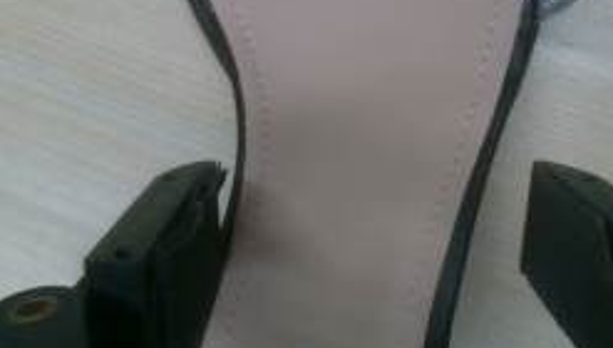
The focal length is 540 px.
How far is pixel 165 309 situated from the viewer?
0.072 metres

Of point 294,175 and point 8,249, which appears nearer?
point 294,175

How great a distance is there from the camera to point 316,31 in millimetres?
123

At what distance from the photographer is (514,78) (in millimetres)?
118

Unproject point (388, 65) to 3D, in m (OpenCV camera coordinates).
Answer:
(0.019, -0.024, 0.121)

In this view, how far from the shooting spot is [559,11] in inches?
4.75

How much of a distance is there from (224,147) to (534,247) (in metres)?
0.081

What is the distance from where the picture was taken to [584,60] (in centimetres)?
12.4

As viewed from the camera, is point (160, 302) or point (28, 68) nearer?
point (160, 302)

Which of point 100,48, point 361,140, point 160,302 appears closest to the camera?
point 160,302

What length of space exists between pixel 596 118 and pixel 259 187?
0.082 m

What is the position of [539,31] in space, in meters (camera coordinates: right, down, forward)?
(0.055, -0.034, 0.125)

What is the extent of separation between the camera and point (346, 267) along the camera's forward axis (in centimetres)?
12.4

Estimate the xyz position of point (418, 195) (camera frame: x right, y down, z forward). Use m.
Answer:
(0.025, 0.005, 0.121)

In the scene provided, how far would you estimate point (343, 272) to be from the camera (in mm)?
124

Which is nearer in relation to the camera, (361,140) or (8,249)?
(361,140)

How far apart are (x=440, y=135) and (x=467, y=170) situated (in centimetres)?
1.1

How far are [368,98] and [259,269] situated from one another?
0.045 meters

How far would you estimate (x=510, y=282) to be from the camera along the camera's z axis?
0.451ft

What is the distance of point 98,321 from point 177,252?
0.043ft

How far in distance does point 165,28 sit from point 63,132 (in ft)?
0.136

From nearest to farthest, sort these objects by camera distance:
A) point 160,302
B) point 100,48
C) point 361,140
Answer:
point 160,302, point 361,140, point 100,48

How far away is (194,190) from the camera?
0.090 metres
